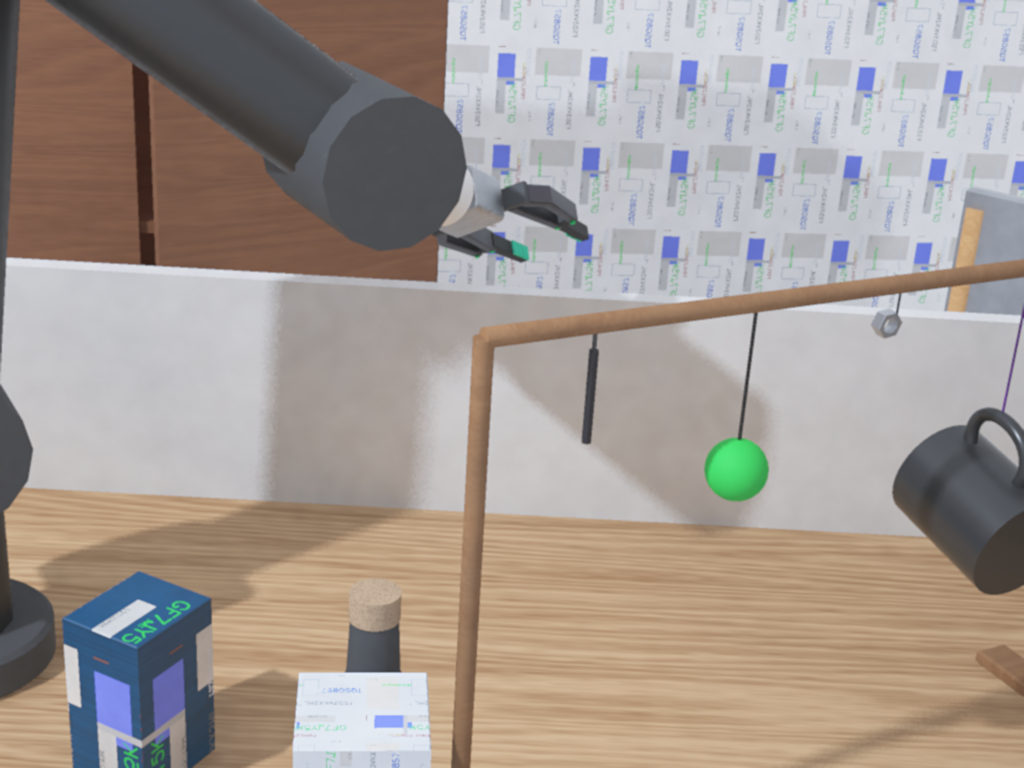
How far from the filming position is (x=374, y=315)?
4.462 ft

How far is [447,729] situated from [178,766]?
200 mm

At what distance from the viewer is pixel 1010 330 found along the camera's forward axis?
1.36 m

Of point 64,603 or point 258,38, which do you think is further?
point 64,603

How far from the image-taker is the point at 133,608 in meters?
1.01

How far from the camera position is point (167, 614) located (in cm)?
100.9

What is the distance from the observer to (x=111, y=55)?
179.9 centimetres

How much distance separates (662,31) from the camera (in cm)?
327.1

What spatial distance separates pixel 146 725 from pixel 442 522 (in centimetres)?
46.3

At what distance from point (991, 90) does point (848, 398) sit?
226.2 cm

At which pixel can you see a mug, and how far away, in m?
(969, 500), 1.017 m

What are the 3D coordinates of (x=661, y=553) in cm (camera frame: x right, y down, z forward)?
(13.9, 15.7, 138.6)

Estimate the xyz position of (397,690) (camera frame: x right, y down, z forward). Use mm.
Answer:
(-63, 168, 818)

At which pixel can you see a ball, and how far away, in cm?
(736, 469), 90.9 cm

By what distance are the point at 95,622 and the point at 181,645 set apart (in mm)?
59

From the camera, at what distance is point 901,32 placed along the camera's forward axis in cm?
332.6

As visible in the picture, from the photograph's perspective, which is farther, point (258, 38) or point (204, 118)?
point (204, 118)

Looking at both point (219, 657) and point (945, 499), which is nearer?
point (945, 499)

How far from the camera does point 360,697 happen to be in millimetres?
810
